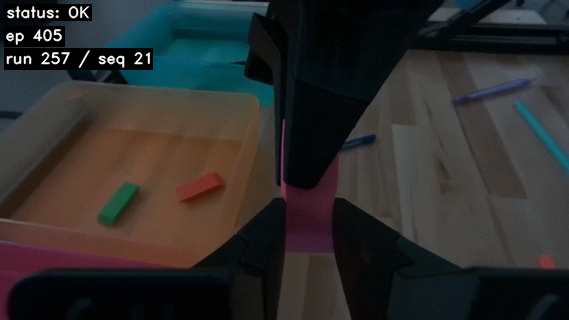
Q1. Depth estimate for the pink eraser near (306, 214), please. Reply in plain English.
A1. Measured from the camera, the pink eraser near (306, 214) is 10.4cm away.

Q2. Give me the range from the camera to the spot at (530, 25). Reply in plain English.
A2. The spot at (530, 25) lies at roughly 49.1cm from the camera.

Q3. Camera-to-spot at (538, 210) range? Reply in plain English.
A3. From the viewpoint of this photo, the spot at (538, 210) is 28.6cm away.

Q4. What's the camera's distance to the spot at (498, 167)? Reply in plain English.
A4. Looking through the camera, the spot at (498, 167) is about 32.3cm away.

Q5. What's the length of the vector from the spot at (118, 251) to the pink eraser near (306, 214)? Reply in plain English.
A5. The real-world distance between the spot at (118, 251) and the pink eraser near (306, 214) is approximately 24.3cm.

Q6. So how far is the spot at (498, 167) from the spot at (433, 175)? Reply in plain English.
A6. The distance from the spot at (498, 167) to the spot at (433, 175) is 7.7cm.

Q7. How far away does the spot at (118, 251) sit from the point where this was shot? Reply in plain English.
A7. In this image, the depth of the spot at (118, 251) is roughly 26.9cm.

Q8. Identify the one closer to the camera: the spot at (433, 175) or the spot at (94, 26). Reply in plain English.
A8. The spot at (433, 175) and the spot at (94, 26) differ in depth, and the closer of them is the spot at (433, 175).

